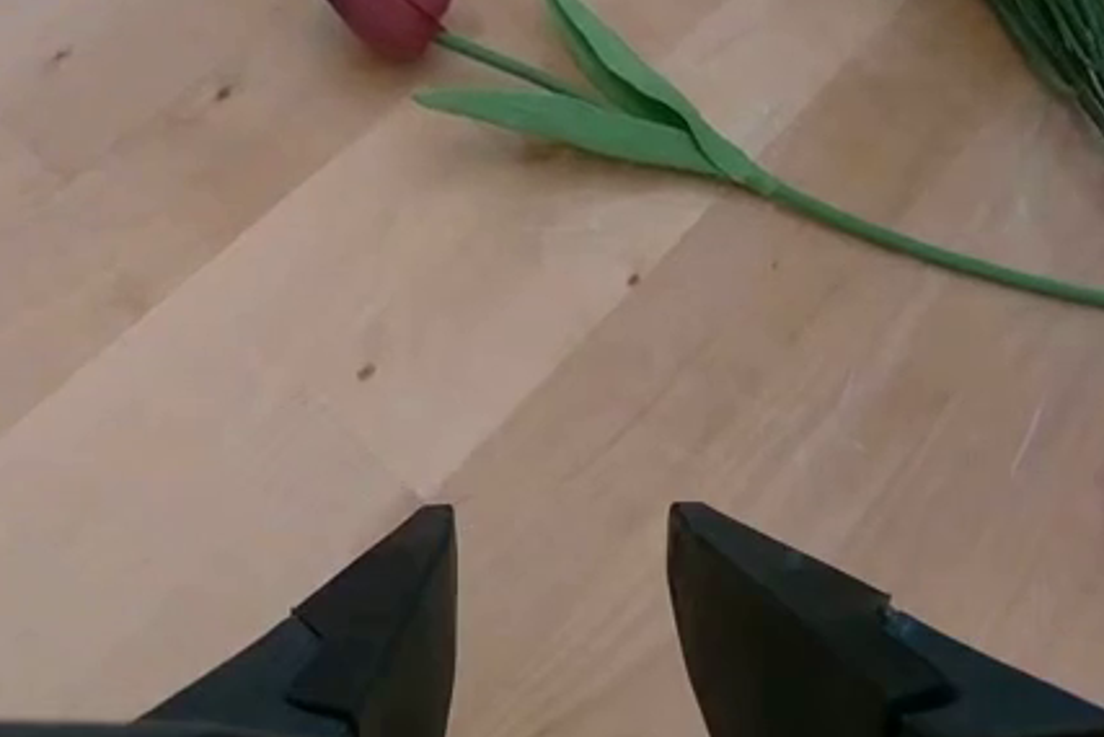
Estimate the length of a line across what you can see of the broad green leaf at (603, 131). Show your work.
True size: about 8.5 cm
Endpoints: (455, 91), (710, 160)
Size in pixels = sqrt((710 - 455)^2 + (160 - 91)^2) = 264 px
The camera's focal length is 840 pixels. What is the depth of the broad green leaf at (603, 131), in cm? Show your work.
Depth = focal length * true size / size in pixels = 840 * 8.5 / 264 = 27.0 cm
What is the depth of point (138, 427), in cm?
23.0
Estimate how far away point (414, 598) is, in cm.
7.8
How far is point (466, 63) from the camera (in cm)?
27.6
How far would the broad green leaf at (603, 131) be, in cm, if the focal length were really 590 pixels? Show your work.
Depth = focal length * true size / size in pixels = 590 * 8.5 / 264 = 19.0 cm
